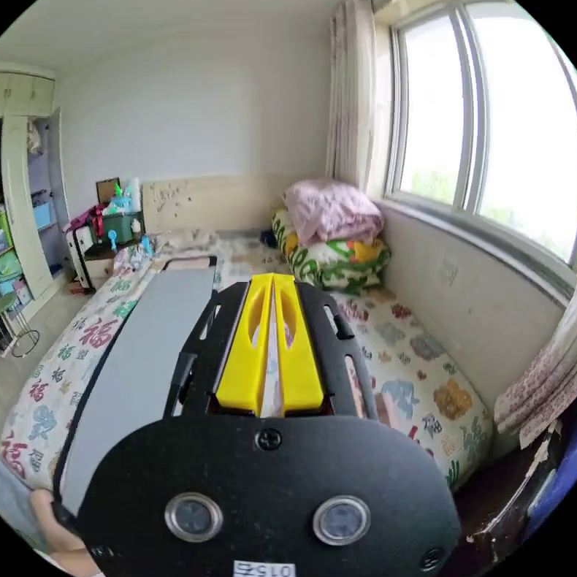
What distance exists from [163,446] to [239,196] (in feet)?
7.649

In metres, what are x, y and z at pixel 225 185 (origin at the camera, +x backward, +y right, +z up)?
(-1.976, -0.668, 1.110)

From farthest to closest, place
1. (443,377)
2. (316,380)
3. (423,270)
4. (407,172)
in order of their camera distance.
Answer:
(407,172), (423,270), (443,377), (316,380)

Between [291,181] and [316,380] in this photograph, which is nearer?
[316,380]

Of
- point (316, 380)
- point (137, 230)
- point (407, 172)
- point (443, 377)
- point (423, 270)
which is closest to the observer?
point (316, 380)

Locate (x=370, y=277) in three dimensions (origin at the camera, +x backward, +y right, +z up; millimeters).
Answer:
(-1318, 549, 73)

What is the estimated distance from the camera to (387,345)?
35.95 inches

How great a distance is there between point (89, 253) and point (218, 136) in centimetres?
183.2

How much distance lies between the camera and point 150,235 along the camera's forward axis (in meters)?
1.846

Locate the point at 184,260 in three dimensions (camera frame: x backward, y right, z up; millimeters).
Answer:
(-1585, -876, 235)

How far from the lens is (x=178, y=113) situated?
147.3 cm

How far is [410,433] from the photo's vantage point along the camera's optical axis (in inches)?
20.34

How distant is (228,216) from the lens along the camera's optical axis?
2129mm

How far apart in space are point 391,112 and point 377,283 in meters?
1.329

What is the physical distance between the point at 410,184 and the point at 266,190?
1.450m

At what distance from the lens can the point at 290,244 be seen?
4.845 ft

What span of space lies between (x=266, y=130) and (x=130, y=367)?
230.5cm

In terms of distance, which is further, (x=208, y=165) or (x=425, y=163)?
(x=208, y=165)

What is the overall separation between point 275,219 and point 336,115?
1.151m

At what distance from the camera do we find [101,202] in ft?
5.379

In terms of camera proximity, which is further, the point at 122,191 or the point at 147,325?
the point at 122,191

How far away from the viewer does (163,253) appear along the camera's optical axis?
1.667 meters

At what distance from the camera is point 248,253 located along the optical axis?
1778mm
